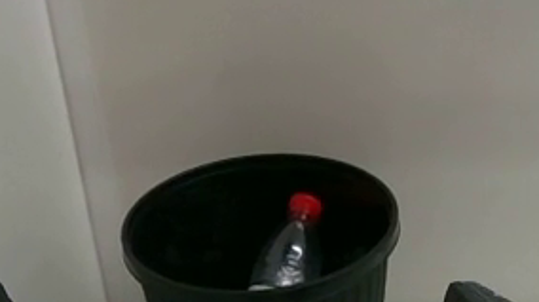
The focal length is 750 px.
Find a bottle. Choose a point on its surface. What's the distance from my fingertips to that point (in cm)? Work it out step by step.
Where the fingertips would meet: pixel (235, 298), depth: about 14.9 cm
Bottle: pixel (287, 263), depth: about 69.8 cm
Ahead = object depth - fingertip depth = 69.8 - 14.9 = 54.9 cm
Right of the fingertips: about 2.7 cm
Down from the fingertips: about 2.6 cm
Total distance = sqrt(ahead^2 + right^2 + down^2) = sqrt(54.9^2 + 2.7^2 + 2.6^2) = 55.0 cm
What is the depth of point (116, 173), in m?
0.871
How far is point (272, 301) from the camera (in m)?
0.536
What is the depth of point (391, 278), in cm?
88.8
